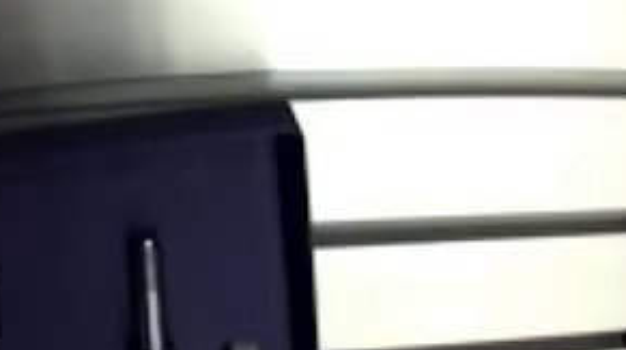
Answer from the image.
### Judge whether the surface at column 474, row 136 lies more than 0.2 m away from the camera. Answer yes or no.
yes

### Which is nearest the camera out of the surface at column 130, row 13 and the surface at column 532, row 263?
Looks like the surface at column 130, row 13.

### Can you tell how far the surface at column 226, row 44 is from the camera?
Its depth is about 0.243 m.

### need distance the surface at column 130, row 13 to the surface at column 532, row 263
About 0.160 m.

